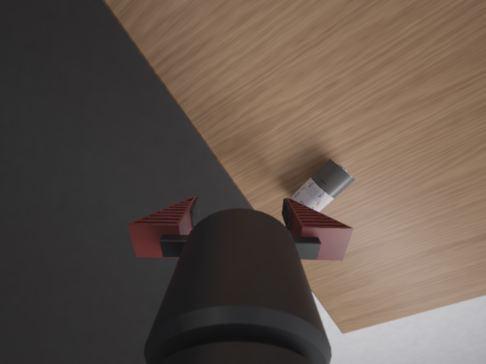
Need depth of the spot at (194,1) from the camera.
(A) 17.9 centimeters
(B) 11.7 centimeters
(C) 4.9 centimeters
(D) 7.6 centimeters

(B) 11.7 centimeters

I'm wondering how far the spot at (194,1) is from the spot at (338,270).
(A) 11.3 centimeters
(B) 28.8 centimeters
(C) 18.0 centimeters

(B) 28.8 centimeters

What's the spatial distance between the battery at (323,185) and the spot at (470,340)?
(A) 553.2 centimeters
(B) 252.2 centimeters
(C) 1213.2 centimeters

(B) 252.2 centimeters

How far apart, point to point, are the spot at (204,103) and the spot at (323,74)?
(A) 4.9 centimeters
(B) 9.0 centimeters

(B) 9.0 centimeters

